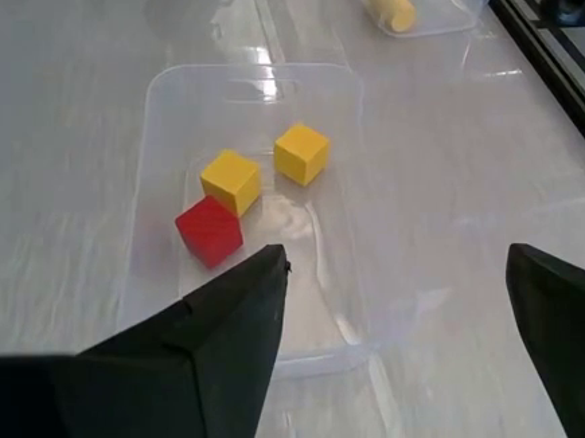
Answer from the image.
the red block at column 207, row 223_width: 1.4 in
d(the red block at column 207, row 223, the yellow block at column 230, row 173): 1.6 in
